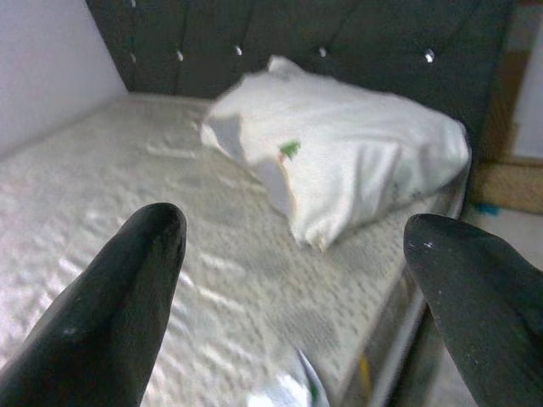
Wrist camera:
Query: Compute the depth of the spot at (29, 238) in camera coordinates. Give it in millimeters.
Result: 748 millimeters.
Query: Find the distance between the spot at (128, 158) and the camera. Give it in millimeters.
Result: 973 millimeters.
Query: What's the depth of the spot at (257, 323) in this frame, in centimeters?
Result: 48.1 centimeters.
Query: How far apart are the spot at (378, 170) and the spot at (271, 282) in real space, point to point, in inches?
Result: 9.7 inches.
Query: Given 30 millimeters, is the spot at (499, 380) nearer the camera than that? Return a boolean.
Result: False
